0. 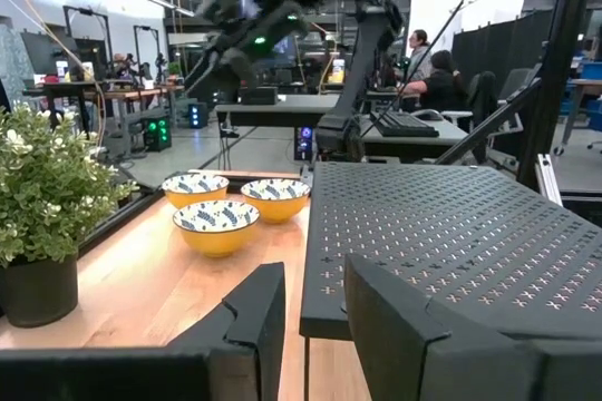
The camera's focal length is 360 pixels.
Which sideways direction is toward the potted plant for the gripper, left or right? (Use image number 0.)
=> Left
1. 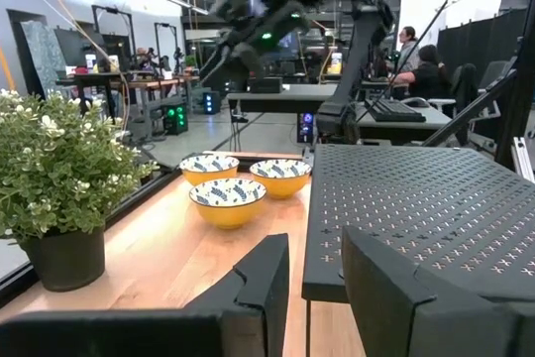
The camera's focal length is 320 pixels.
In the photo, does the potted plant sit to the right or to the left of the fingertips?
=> Left
